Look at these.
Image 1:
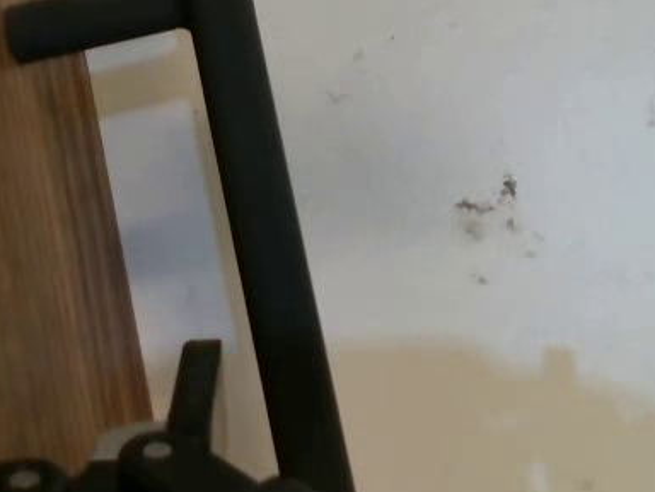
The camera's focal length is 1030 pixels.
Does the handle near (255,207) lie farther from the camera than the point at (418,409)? no
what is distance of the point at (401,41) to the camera 28.7 cm
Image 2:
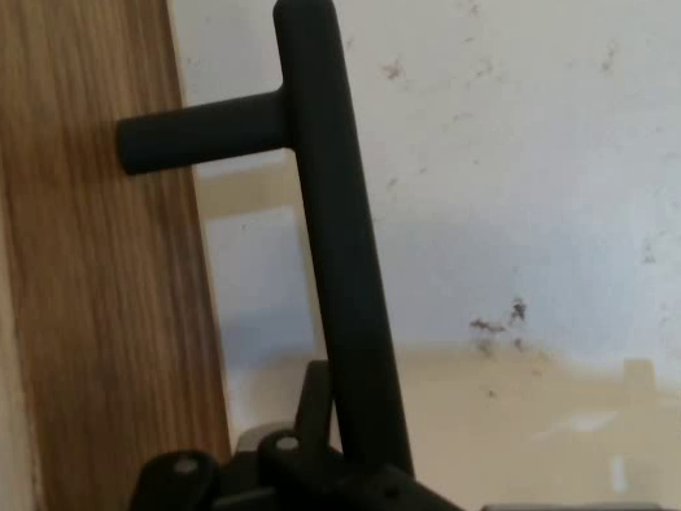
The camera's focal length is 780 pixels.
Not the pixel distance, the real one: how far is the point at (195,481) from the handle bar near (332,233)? 6.9 cm
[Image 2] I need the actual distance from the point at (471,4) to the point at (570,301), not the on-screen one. 9.7 cm
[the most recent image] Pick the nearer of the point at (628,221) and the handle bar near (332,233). the handle bar near (332,233)
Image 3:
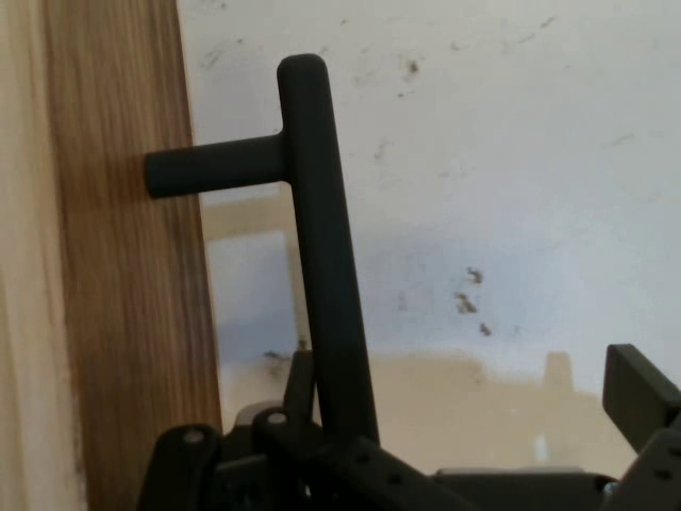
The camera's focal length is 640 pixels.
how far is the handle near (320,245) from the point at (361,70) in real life 10.9 cm
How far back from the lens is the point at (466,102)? 24.8 cm
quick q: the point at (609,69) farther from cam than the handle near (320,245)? yes
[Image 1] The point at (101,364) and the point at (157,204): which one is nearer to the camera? the point at (101,364)
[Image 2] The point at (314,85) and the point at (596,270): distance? 10.8 cm
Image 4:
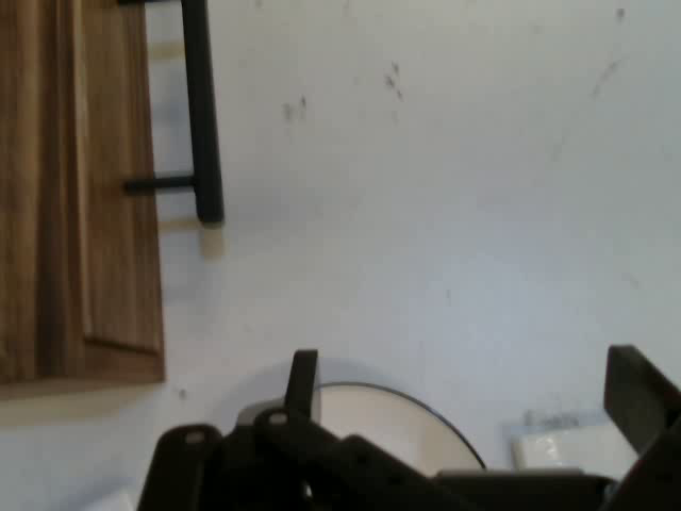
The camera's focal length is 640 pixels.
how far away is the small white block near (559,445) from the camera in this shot 40.0 cm
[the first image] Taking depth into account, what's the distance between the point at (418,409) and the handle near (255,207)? 9.3 cm
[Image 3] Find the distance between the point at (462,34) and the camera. 25.2 cm
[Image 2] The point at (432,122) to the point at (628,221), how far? 6.6 cm
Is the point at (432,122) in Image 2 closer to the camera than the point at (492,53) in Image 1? yes
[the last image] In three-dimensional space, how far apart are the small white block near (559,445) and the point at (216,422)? 21.5 cm
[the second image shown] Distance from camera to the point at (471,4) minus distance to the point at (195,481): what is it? 12.7 cm
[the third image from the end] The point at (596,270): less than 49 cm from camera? yes
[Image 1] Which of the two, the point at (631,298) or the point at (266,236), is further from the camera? the point at (631,298)
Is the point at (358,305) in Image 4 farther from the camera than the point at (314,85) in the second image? yes
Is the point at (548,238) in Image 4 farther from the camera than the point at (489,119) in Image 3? yes
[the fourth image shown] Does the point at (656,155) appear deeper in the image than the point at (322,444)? yes
